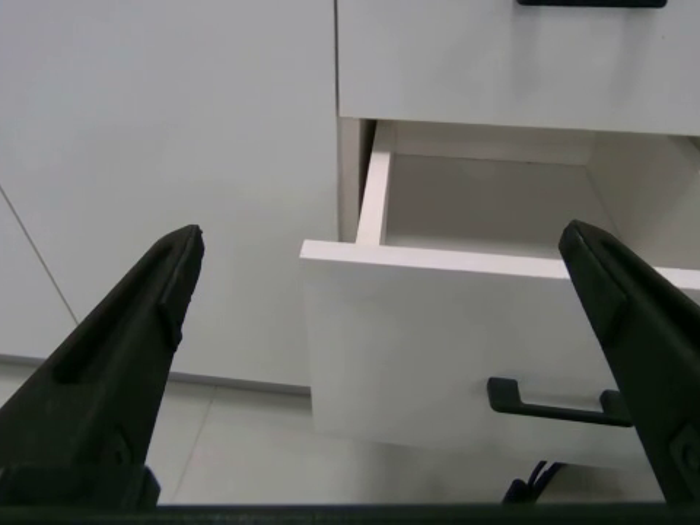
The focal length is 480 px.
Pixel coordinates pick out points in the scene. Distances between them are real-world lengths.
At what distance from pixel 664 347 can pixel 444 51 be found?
346mm

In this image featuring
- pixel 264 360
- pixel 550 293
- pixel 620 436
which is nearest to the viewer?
pixel 550 293

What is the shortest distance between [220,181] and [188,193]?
3.9cm

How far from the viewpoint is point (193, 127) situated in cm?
44.3

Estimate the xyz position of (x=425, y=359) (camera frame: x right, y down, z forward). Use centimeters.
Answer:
(5.1, 6.7, 33.0)

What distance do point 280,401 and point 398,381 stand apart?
0.462 metres

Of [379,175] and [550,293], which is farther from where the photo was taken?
[379,175]

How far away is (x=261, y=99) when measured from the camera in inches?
16.56

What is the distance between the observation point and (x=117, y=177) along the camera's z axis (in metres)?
0.485

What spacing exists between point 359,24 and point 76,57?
247mm

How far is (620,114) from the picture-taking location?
0.401m

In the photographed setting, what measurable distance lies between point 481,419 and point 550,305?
13.2cm

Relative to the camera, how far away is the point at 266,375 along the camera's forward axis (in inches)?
26.33

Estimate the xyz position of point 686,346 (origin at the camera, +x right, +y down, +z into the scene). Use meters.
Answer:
(0.062, 0.015, 0.087)

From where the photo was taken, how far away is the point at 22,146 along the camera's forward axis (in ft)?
1.558

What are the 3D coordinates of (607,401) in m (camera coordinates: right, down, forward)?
(0.179, 0.097, 0.331)

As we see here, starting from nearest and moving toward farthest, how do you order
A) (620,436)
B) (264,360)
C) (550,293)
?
(550,293), (620,436), (264,360)

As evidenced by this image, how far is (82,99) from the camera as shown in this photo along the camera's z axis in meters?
0.437

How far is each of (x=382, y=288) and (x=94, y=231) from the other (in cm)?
40.0

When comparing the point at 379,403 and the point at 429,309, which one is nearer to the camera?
the point at 429,309

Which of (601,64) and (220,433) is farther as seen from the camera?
(220,433)

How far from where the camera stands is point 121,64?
414 millimetres

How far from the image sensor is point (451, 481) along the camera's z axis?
2.276ft
